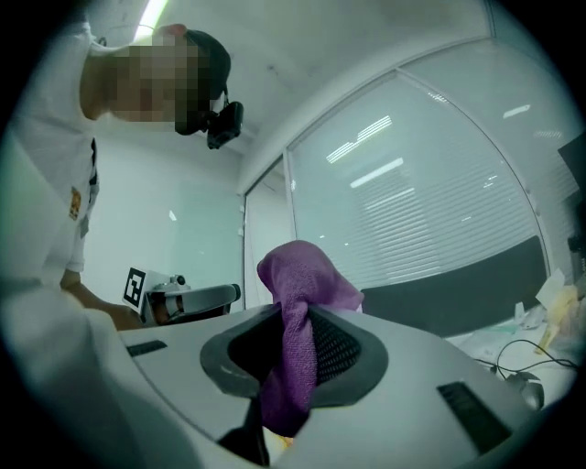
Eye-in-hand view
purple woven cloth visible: Yes.
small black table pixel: Not in view.
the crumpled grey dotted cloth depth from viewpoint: Not in frame.
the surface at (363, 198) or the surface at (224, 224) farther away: The surface at (224, 224).
